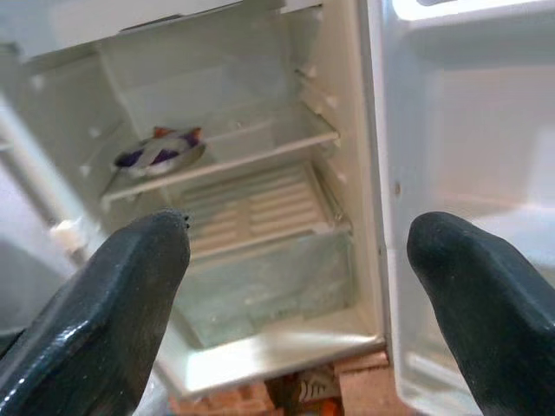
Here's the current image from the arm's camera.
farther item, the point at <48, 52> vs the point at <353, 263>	the point at <353, 263>
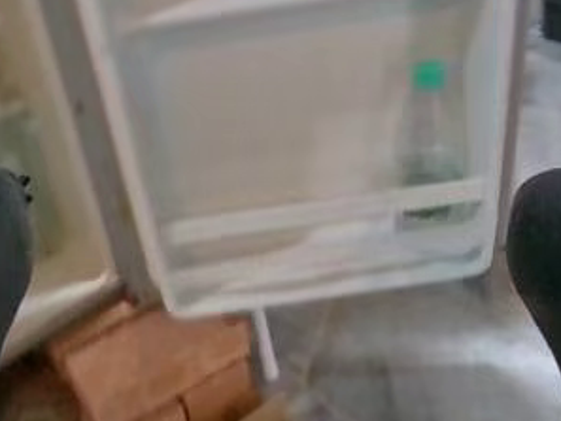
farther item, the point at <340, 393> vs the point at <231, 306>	the point at <340, 393>
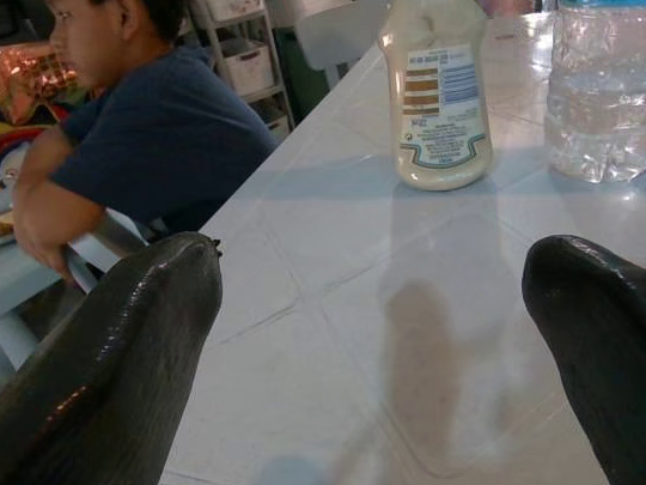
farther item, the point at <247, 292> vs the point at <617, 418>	the point at <247, 292>
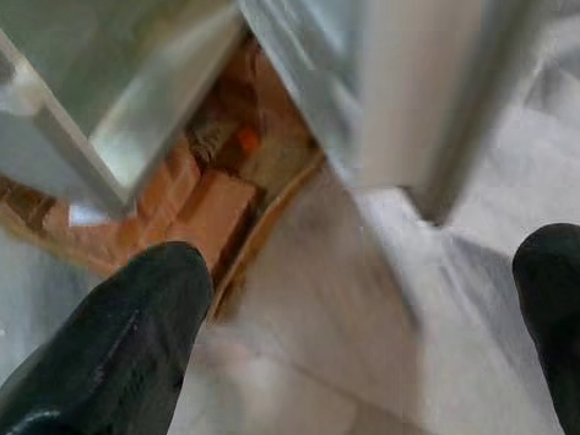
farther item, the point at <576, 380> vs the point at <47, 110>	the point at <47, 110>
